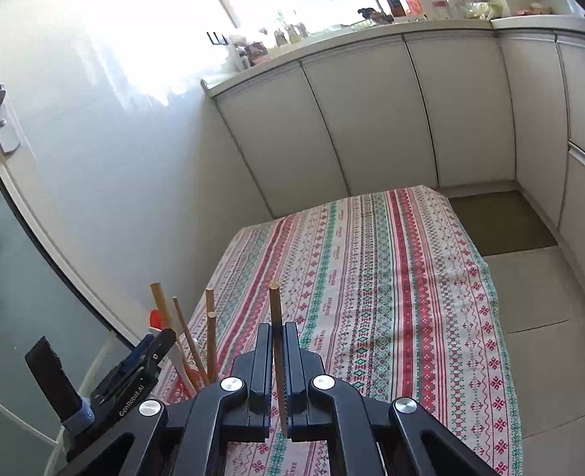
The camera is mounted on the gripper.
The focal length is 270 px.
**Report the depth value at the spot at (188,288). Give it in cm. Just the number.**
74.5

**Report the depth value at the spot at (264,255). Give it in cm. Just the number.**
64.5

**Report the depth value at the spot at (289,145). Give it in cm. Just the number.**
107.5

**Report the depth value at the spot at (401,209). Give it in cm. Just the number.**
58.4

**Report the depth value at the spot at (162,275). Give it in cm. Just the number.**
66.3

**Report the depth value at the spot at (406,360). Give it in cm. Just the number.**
31.0

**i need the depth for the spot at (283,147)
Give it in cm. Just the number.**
108.6

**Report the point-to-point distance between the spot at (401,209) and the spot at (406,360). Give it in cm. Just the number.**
37.3

